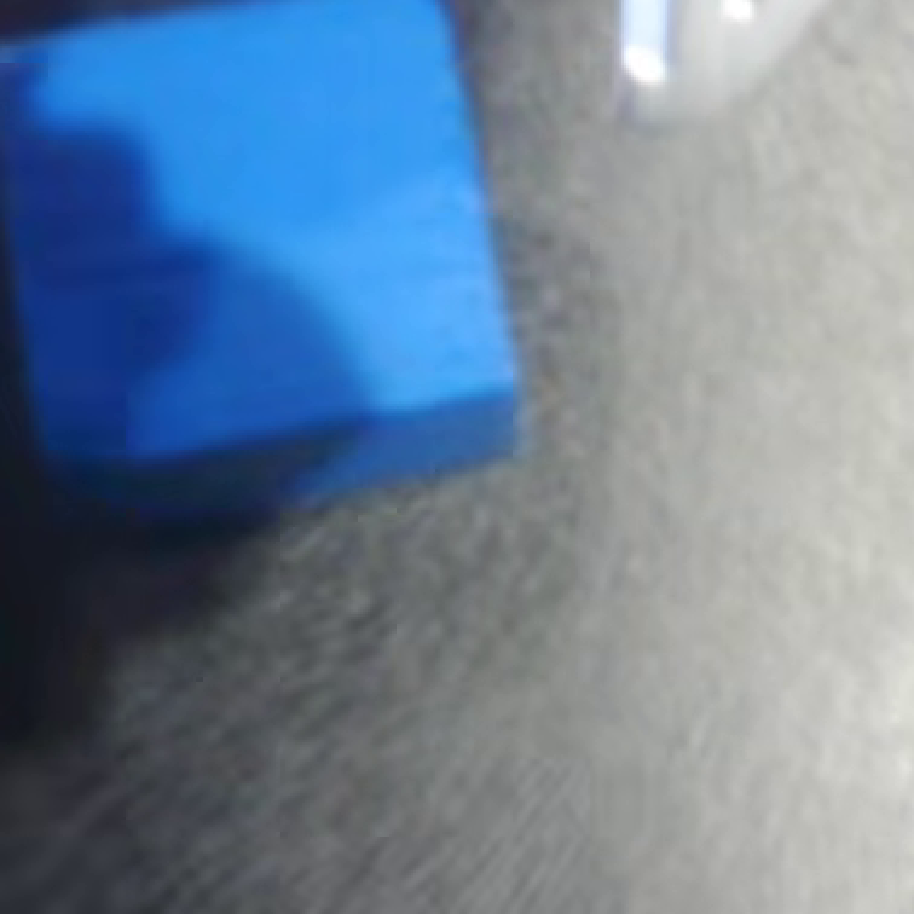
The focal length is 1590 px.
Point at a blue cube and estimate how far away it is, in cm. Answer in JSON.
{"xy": [259, 291], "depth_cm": 10.5}
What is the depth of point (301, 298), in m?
0.106
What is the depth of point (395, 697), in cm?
13.0
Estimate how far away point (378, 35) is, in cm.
10.9
